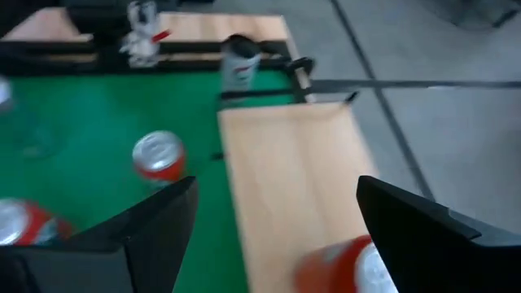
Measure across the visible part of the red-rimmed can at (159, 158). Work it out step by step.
Actual span ≈ 6.3 cm
Endpoints: (136, 169), (183, 147)
Apparent span = √((183 - 136)² + (169 - 147)²) = 52 px
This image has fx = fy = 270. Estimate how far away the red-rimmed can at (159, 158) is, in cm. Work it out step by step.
Depth = focal length × actual span / apparent span = 270 × 6.3 / 52 = 32.7 cm
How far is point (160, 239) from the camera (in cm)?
7.2
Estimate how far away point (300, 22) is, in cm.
210.2
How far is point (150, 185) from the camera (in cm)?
36.2
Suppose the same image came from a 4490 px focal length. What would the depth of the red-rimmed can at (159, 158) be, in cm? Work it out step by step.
Depth = focal length × actual span / apparent span = 4490 × 6.3 / 52 = 544.0 cm
